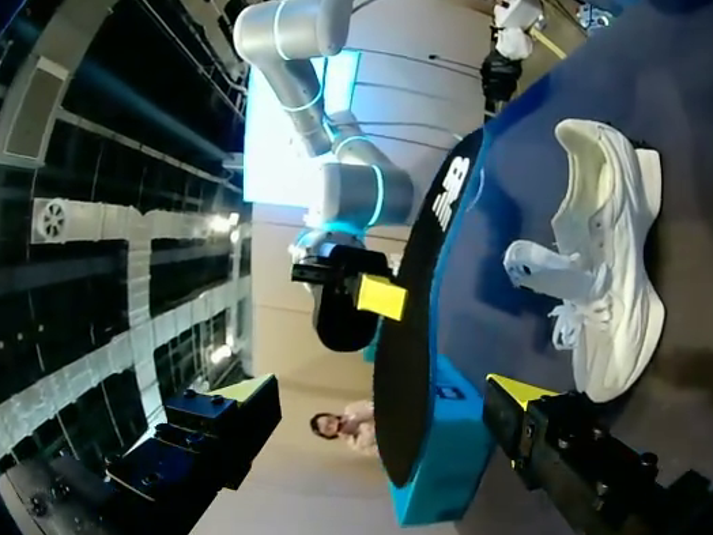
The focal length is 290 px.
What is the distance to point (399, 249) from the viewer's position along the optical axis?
2312mm

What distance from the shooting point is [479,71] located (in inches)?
77.33

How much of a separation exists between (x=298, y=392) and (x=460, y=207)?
290.0cm

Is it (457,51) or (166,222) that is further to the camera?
(166,222)

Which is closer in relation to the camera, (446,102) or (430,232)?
(430,232)

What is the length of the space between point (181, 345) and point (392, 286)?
6.254 m

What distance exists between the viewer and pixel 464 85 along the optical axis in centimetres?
201.9

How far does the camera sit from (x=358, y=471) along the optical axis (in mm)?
1773

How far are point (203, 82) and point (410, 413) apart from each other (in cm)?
609.5

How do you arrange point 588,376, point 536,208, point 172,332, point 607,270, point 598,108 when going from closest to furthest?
1. point 607,270
2. point 588,376
3. point 598,108
4. point 536,208
5. point 172,332

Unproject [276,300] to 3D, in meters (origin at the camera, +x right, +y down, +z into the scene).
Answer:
(-0.718, 0.290, 2.513)

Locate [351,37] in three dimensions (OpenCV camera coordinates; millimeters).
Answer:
(-95, -1981, 1902)

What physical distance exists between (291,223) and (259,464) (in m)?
1.931

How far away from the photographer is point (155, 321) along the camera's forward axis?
13.832ft

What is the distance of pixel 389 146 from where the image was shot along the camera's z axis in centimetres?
214.0

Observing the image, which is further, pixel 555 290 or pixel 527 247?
pixel 527 247

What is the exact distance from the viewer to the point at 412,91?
2.040 m

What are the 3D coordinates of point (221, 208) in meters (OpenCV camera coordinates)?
(-3.140, -1.338, 6.035)

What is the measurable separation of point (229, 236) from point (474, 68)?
5.977m

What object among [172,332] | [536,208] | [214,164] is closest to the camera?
[536,208]

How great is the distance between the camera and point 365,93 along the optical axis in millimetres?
2048

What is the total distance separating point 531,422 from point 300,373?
2873 millimetres

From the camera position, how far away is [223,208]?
608.9 centimetres
